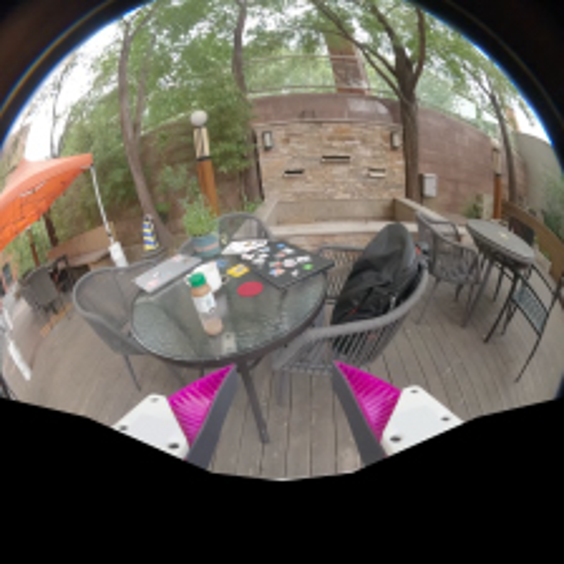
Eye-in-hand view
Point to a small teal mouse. Not visible
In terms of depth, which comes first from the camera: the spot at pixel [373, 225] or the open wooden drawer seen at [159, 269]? Can't see any open wooden drawer
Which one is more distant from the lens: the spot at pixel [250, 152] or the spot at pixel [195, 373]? The spot at pixel [250, 152]
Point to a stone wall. [328, 164]
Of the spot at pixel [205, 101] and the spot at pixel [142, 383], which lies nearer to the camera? The spot at pixel [142, 383]
